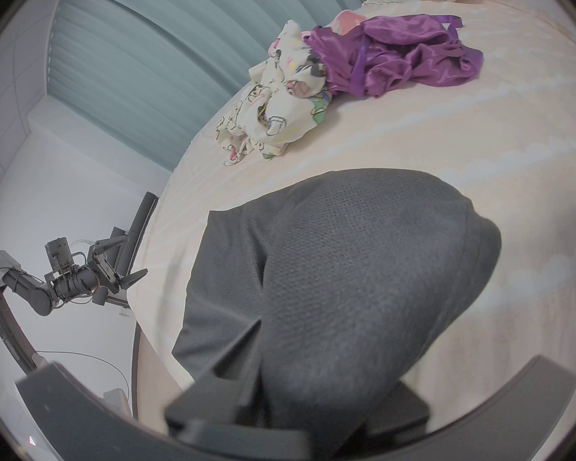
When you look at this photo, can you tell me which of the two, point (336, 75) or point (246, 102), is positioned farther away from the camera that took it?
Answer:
point (246, 102)
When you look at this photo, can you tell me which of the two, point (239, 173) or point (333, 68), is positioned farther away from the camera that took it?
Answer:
point (239, 173)
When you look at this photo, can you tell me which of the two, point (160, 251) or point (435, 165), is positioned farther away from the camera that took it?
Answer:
point (160, 251)
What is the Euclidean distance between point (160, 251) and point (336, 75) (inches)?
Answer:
25.5
